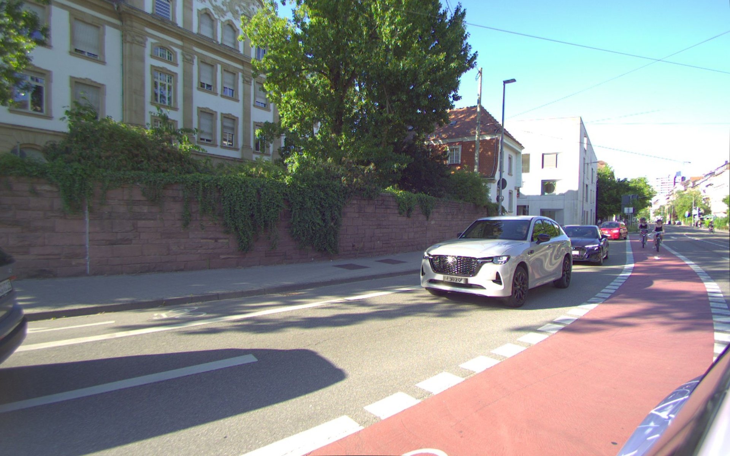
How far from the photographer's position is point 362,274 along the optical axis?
10.3m

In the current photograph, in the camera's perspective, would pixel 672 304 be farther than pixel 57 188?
No

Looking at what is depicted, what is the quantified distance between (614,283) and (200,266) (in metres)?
10.6

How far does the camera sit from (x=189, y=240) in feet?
33.2

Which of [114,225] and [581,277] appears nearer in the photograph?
[114,225]

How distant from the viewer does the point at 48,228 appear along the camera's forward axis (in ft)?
28.1

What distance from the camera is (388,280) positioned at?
9.84 m

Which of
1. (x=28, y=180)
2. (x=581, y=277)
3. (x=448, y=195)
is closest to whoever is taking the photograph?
(x=28, y=180)

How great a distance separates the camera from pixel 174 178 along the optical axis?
974 cm

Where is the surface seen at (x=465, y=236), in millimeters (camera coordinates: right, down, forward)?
(2267, 277, 8092)

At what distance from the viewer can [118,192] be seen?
922cm

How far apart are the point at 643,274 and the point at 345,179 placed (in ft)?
30.5

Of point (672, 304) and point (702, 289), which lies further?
point (702, 289)

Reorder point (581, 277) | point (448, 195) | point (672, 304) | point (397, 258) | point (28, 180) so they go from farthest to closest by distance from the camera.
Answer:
point (448, 195) > point (397, 258) > point (581, 277) > point (28, 180) > point (672, 304)

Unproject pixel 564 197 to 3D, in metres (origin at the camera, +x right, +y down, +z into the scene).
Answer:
(25.30, -3.15, 46.75)

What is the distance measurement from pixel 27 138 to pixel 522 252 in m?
28.9

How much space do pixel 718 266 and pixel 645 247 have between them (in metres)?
8.11

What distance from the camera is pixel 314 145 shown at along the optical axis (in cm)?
1765

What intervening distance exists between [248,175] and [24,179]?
5.01 meters

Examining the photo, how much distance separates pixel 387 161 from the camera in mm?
17651

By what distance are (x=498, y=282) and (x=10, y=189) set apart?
1035 cm

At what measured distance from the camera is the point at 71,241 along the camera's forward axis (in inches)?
346

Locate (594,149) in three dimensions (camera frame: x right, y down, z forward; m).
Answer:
(36.99, -11.23, 59.68)
